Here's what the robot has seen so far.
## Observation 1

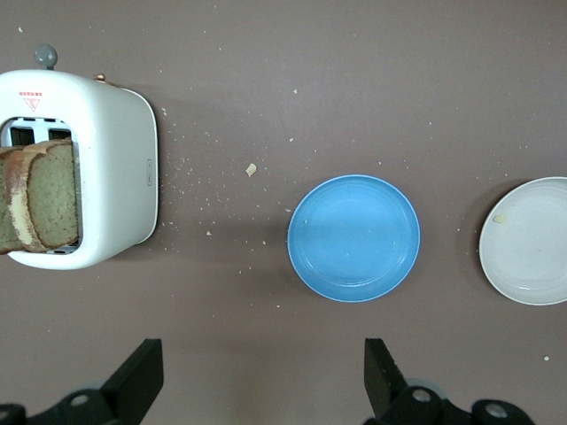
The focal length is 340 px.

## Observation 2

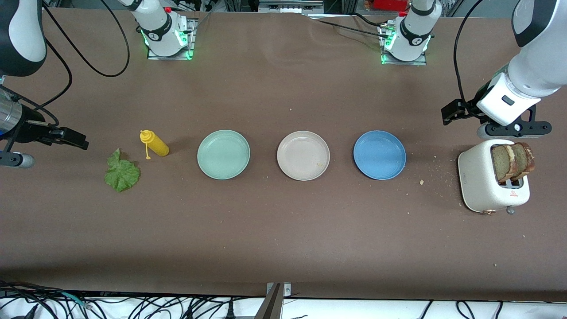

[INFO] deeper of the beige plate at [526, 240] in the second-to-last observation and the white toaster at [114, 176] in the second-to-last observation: The beige plate
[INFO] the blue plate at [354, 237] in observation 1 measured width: 199 mm
